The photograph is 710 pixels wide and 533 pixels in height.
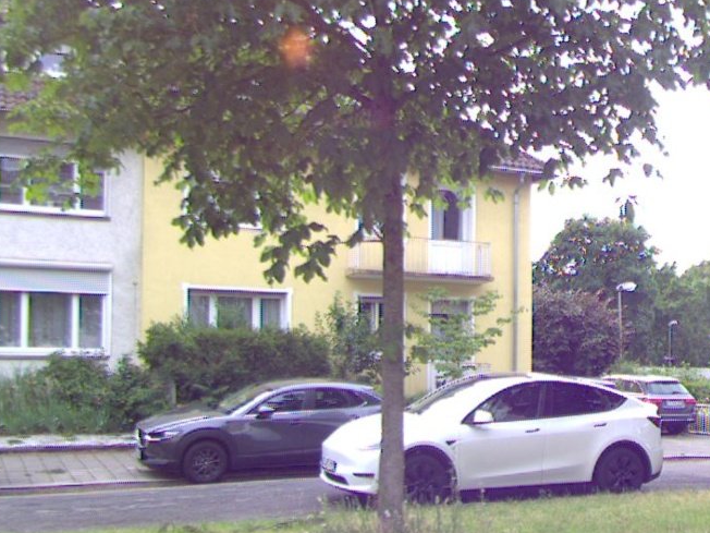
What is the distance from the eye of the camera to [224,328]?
863 inches

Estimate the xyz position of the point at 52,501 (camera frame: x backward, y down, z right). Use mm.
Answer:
(-13875, 2782, -3602)

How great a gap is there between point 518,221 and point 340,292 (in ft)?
17.6

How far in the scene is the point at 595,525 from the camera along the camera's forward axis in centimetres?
938

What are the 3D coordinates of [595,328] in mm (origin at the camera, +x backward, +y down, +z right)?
(-36105, 2026, 8238)

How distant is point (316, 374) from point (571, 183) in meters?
14.8

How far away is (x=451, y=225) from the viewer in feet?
94.5

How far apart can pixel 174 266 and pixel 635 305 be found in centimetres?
3596

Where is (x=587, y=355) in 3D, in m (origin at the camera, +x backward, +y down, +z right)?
(-36.50, 2.96, 8.06)

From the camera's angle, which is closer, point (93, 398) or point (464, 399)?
point (464, 399)

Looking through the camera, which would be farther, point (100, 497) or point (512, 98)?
point (100, 497)

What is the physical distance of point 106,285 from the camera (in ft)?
83.0

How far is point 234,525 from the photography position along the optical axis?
1077 centimetres

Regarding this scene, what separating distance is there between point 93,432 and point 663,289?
148 feet

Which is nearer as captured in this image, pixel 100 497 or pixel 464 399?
pixel 464 399

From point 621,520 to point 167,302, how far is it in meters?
17.3

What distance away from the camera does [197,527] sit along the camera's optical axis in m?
10.8

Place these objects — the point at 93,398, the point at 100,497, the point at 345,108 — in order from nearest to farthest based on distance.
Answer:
the point at 345,108, the point at 100,497, the point at 93,398

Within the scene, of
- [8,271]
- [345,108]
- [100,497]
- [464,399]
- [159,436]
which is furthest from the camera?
[8,271]

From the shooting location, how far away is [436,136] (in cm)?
872

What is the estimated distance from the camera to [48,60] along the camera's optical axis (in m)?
8.18

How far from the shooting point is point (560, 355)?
37193 millimetres

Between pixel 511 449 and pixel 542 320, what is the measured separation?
77.6 ft
